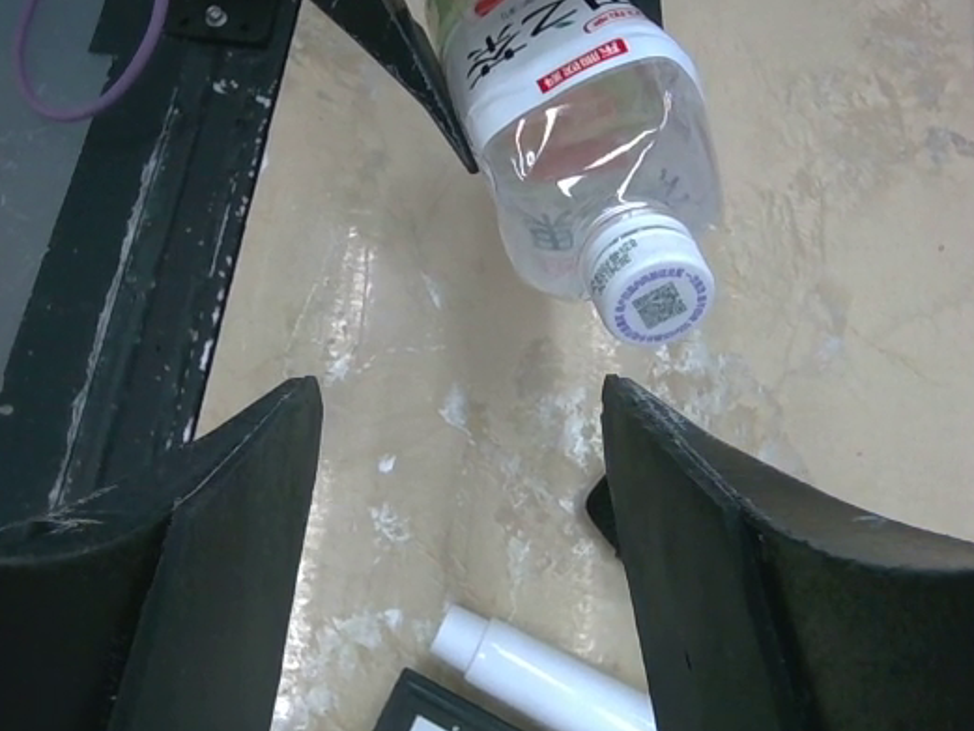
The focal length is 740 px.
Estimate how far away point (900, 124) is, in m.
0.458
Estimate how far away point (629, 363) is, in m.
0.411
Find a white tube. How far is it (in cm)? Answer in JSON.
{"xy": [587, 707], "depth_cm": 32.9}
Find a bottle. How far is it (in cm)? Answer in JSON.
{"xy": [578, 103], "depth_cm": 20.6}
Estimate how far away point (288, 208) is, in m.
0.445
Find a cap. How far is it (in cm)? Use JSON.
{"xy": [645, 268], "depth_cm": 17.8}
